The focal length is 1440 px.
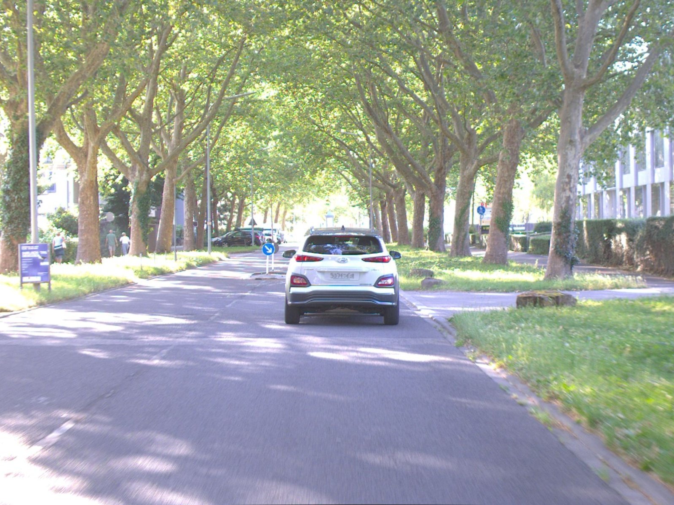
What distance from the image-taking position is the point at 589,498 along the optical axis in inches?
329

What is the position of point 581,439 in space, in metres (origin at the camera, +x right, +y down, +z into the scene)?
(1.82, 1.39, 10.74)

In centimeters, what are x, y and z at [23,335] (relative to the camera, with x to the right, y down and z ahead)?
(-451, 119, 2082)

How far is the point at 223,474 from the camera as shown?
353 inches

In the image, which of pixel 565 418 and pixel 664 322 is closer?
pixel 565 418

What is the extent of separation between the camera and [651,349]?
51.9ft

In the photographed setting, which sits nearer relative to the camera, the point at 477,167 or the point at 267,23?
the point at 267,23

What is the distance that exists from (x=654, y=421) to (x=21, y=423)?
4.88m

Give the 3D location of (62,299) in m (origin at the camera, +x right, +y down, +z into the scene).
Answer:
(-5.87, 0.99, 30.94)

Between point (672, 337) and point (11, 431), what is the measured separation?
1000cm

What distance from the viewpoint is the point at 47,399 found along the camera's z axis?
42.7ft

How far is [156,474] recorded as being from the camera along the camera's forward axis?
8.87 m

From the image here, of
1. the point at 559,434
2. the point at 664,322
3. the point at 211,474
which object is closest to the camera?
the point at 211,474

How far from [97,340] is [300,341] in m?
2.80

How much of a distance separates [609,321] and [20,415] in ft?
36.9

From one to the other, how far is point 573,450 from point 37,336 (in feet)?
38.8

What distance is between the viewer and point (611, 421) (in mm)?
10661

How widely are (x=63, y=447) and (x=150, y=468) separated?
100cm

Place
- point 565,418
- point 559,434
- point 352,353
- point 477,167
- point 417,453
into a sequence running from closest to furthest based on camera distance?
1. point 417,453
2. point 559,434
3. point 565,418
4. point 352,353
5. point 477,167

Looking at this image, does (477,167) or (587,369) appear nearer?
(587,369)

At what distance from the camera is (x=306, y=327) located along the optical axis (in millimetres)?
22321

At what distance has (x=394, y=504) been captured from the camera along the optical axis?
811 centimetres

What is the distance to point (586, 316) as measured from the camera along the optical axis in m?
22.3
